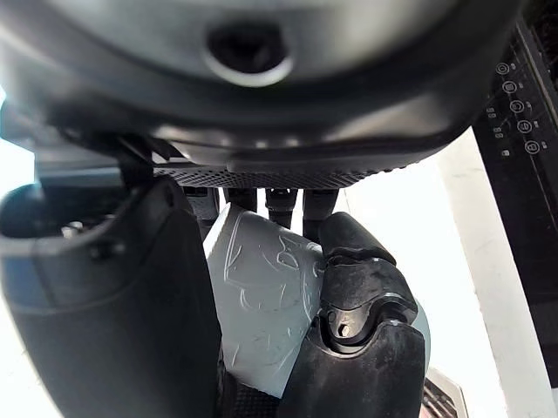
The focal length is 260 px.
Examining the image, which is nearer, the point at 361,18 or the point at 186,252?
the point at 361,18

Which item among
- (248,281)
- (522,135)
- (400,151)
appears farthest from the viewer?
(522,135)

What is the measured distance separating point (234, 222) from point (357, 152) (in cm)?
5.6

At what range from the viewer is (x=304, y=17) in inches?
1.50

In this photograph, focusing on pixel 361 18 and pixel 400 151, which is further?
pixel 400 151

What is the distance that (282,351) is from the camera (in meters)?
0.08

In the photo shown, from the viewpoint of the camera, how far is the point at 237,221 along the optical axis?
0.334 ft

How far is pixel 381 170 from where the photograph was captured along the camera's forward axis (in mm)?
72

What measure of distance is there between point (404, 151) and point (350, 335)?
5.4 cm

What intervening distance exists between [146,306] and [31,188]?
0.03 metres

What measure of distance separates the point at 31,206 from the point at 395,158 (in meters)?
0.08

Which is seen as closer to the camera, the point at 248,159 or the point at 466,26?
the point at 466,26

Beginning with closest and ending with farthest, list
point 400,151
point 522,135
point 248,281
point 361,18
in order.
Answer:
1. point 361,18
2. point 400,151
3. point 248,281
4. point 522,135

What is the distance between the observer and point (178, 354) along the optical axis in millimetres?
61

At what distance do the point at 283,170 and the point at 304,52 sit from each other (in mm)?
32

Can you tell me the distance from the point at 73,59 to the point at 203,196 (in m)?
0.08

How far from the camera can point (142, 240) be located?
0.05 metres

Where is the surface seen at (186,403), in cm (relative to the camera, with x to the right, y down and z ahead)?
(-2.3, 4.6, 6.5)

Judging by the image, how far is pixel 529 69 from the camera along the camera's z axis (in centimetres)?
26.6

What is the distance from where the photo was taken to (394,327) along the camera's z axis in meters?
0.08

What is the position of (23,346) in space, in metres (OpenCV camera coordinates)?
(-0.046, 0.023, 0.048)

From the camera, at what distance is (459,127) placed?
0.06 m

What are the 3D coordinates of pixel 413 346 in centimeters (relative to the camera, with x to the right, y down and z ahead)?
(4.0, 3.8, 7.8)
